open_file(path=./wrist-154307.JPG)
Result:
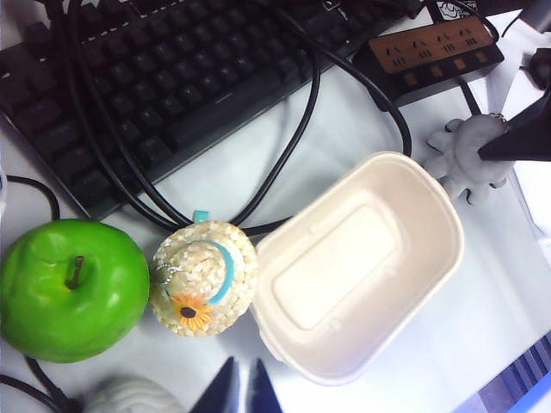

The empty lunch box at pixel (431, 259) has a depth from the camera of 36.2 cm.
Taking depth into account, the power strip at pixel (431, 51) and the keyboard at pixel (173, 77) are 29.3 cm apart.
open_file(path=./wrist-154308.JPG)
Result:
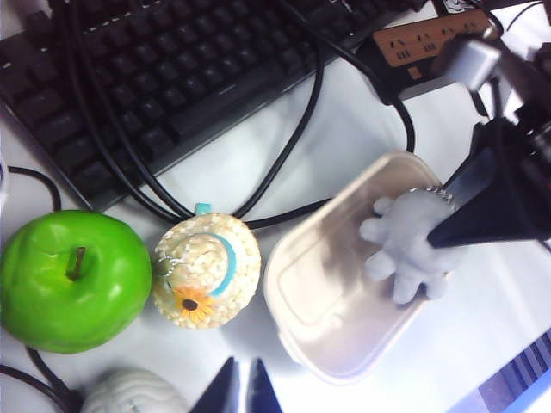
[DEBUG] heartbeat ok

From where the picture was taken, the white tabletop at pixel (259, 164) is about 34.0 cm away.
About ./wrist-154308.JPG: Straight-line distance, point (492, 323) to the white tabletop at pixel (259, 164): 27.2 cm.
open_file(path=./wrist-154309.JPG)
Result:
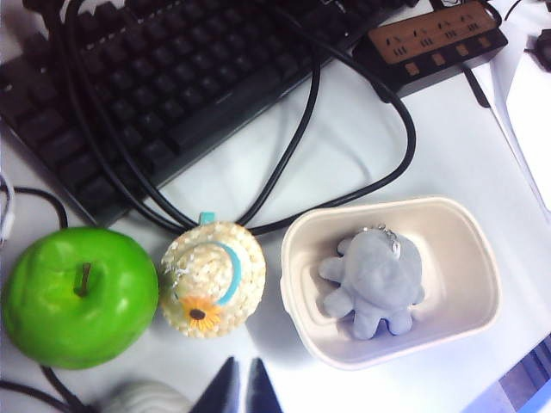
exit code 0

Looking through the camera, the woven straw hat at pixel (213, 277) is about 23.2 cm away.
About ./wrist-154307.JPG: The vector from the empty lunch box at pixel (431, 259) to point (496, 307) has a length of 9.7 cm.
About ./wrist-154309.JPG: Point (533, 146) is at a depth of 47.0 cm.
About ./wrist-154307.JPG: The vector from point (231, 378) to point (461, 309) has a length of 34.5 cm.
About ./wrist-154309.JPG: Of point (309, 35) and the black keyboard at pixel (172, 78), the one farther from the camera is point (309, 35).
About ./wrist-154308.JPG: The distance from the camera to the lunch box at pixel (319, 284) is 31.4 cm.
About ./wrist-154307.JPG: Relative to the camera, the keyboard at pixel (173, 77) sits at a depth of 30.0 cm.
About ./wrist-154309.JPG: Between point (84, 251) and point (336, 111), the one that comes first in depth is point (84, 251).
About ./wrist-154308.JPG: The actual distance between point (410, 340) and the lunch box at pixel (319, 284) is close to 10.2 cm.
